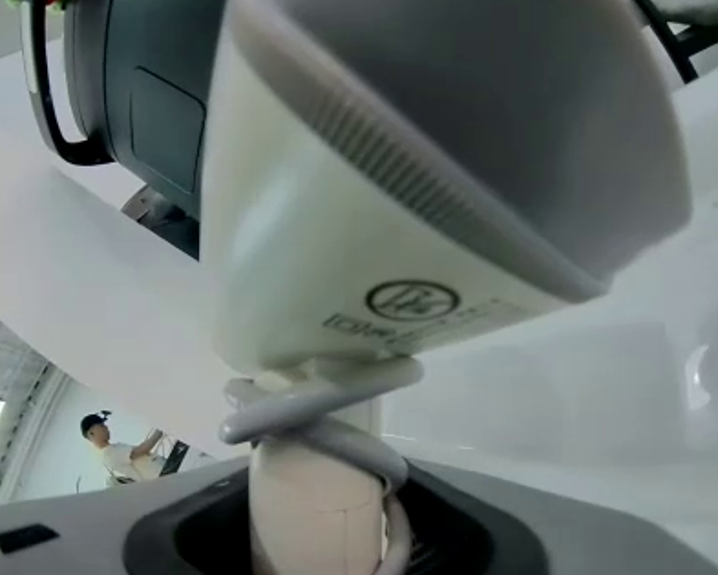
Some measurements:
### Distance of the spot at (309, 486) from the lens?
7.0 cm

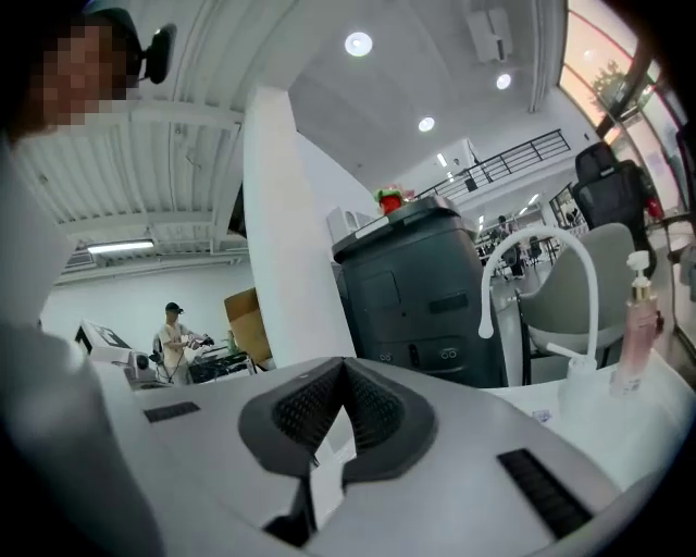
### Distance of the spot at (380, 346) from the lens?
62.0 cm

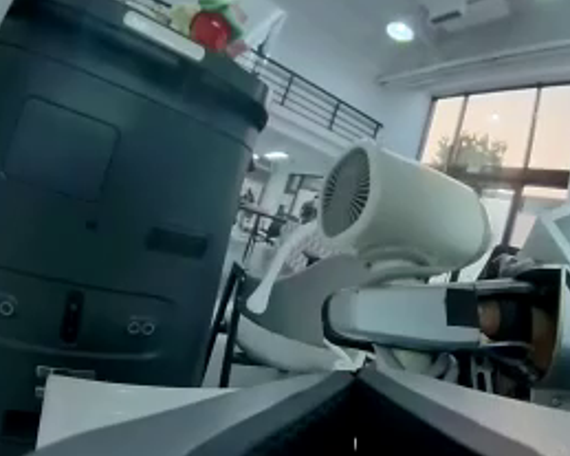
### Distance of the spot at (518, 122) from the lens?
447.5 cm

